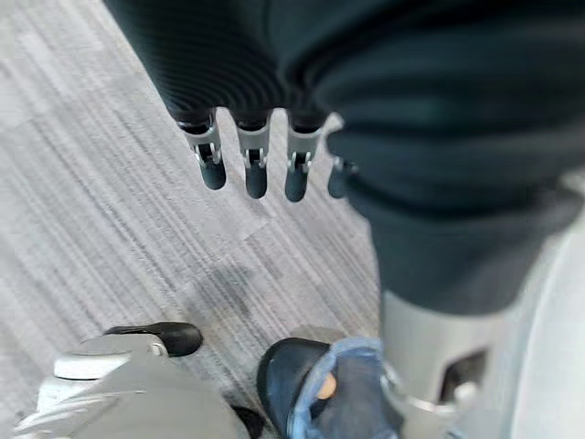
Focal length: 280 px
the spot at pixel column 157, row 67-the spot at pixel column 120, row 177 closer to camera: the spot at pixel column 157, row 67
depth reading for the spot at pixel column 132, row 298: 0.536 m
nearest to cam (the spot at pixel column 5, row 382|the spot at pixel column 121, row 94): the spot at pixel column 5, row 382
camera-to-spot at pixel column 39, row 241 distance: 0.506 m
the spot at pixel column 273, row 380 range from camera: 0.553 m
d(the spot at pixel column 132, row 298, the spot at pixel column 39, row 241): 0.185 m
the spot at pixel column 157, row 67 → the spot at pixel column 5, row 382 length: 0.659 m
